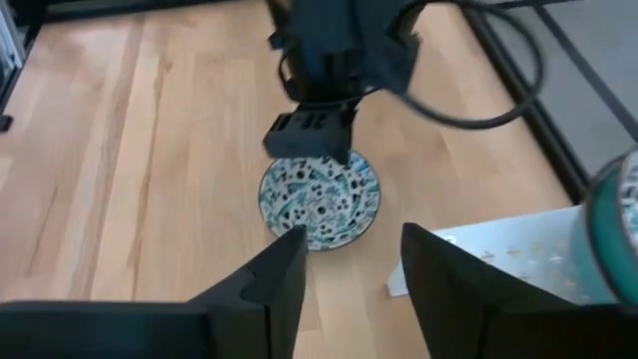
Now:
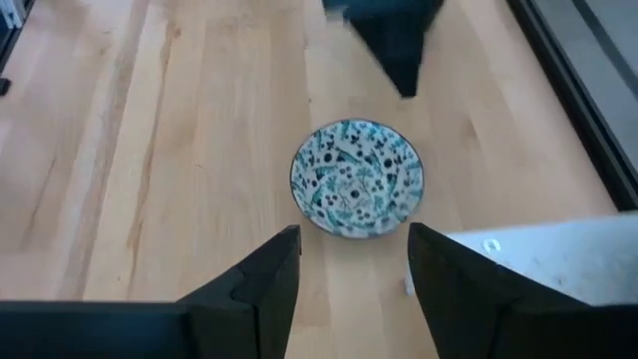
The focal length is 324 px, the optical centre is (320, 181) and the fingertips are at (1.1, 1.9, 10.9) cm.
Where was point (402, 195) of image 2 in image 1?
[361, 215]
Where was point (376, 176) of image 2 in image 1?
[343, 195]
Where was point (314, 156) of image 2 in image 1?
[287, 172]
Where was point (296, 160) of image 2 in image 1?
[267, 175]
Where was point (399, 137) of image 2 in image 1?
[363, 161]
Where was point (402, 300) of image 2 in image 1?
[385, 302]
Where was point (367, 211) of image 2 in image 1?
[330, 227]
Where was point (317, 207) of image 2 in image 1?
[284, 220]
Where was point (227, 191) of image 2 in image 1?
[219, 210]
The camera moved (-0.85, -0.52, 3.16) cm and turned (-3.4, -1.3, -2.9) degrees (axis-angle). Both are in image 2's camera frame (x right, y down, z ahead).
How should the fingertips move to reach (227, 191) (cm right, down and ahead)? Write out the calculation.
In image 1: (219, 210)
Lens distortion: small
Corrected for the turn = (219, 210) rotated by (3.4, 1.3, 2.9) degrees = (226, 186)
Parallax in y = 186 − 191 = -5 px, too small to triangulate
Depth by eye ≈ 34.6 cm
Right of the camera = (x − centre x) × depth / focal length = (227 − 320) × 34.6 / 324 = -9.9 cm
Down from the camera = (y − centre y) × depth / focal length = (191 − 181) × 34.6 / 324 = 1.1 cm
Offset = (right, down, depth) − fingertips = (-9.9, 1.1, 34.6) − (1.1, 1.9, 10.9) = (-11.0, -0.8, 23.7) cm
Is that point where the fingertips would close? no
